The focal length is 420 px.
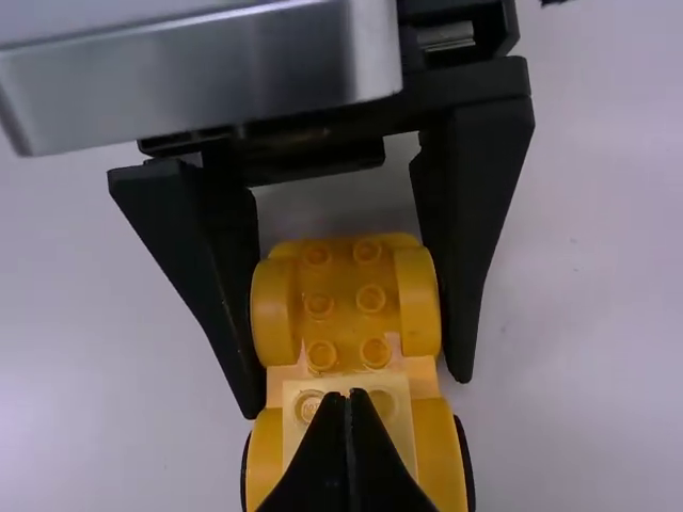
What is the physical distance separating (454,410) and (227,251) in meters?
0.09

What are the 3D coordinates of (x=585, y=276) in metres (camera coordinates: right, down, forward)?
(0.084, 0.005, 0.144)

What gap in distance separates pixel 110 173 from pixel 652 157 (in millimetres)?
183

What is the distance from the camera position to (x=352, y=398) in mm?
86

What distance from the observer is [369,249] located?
0.12 m

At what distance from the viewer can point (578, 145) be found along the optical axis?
163mm

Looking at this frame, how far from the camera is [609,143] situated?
0.16m

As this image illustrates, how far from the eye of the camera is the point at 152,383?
5.76 inches

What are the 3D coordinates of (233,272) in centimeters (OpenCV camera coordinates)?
(-2.9, 0.3, 11.1)

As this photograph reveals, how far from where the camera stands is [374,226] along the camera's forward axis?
0.524 ft

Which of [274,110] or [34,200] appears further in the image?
[34,200]

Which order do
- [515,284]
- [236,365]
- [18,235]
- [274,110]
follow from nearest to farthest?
[274,110]
[236,365]
[515,284]
[18,235]

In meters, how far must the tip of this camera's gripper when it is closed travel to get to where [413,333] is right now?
0.03

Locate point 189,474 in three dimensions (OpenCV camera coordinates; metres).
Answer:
(-0.049, 0.069, 0.134)

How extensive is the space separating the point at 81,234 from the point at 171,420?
89mm

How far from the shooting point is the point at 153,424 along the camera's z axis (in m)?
0.14

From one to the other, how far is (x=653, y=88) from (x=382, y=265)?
0.15 meters

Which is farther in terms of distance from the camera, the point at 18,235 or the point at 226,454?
the point at 18,235

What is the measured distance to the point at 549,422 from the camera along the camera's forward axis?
12.8 centimetres

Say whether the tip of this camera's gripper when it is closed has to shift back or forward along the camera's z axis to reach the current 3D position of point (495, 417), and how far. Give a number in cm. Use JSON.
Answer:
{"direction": "forward", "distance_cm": 3.5}

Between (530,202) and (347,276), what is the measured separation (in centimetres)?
8.4

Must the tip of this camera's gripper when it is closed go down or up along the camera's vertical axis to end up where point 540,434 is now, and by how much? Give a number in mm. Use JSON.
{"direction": "down", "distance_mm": 18}

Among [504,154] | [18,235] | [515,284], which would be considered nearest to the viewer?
[504,154]

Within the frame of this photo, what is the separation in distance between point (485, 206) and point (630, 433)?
0.09 meters

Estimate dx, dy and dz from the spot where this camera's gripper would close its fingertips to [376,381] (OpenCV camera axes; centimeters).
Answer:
(0.8, -0.5, 1.0)

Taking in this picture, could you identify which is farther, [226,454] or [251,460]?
[226,454]

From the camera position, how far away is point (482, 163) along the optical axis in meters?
0.10
